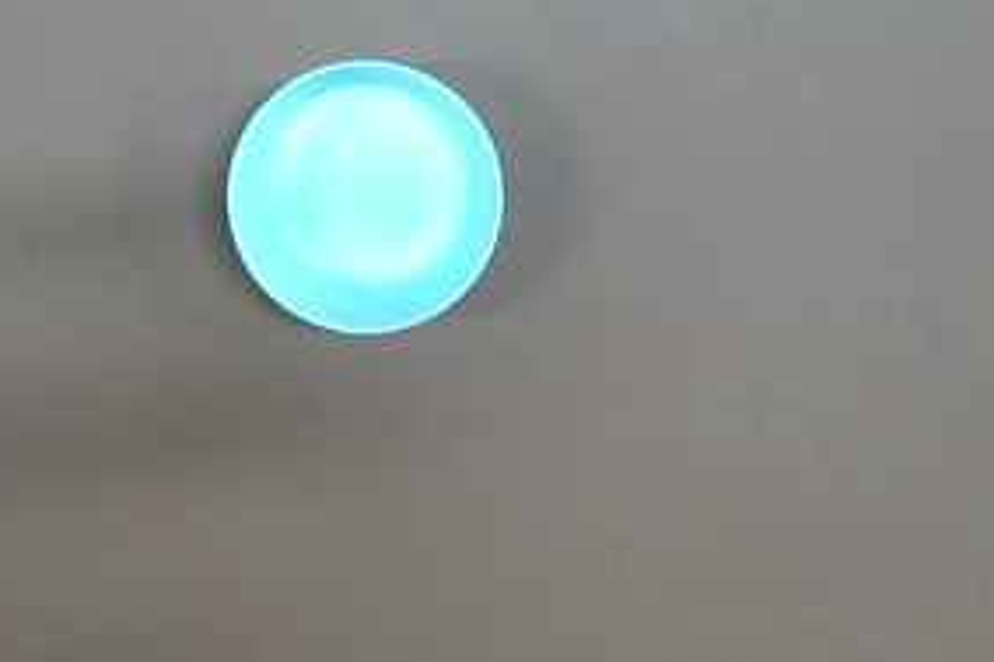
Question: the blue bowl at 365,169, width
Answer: around 12.2 cm

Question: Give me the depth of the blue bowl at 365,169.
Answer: around 62.4 cm

